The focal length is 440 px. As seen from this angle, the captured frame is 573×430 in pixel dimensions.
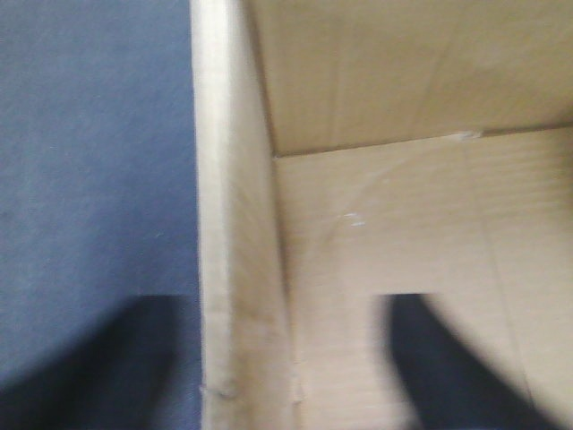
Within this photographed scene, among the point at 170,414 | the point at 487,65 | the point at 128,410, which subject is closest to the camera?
the point at 128,410

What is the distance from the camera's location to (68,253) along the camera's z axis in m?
0.321

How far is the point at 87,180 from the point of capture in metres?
0.340

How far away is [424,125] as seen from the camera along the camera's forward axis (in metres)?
0.305

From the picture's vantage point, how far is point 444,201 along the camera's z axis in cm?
30.6

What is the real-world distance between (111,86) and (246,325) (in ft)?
0.979

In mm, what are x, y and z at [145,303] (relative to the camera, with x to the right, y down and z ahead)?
(-30, 25, 102)

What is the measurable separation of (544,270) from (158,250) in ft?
0.860

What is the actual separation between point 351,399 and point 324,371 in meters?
0.022

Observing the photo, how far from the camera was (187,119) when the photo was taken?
13.70 inches

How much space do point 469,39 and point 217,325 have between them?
0.194 meters

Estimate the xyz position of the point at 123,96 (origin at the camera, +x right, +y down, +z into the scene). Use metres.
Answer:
(-0.124, -0.080, 0.359)

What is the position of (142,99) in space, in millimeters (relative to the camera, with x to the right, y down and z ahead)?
(-107, -76, 356)

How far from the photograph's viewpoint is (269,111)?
0.863 ft

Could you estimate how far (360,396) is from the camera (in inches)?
10.34

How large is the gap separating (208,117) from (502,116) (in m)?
0.250

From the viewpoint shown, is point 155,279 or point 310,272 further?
point 155,279

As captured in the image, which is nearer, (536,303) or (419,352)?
(419,352)

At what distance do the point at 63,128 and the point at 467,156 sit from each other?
0.308m

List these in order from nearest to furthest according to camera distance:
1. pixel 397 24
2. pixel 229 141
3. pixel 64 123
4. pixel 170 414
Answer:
pixel 229 141 < pixel 397 24 < pixel 170 414 < pixel 64 123

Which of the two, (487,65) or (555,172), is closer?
(487,65)

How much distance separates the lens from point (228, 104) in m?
0.125

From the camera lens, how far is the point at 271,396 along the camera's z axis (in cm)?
16.3
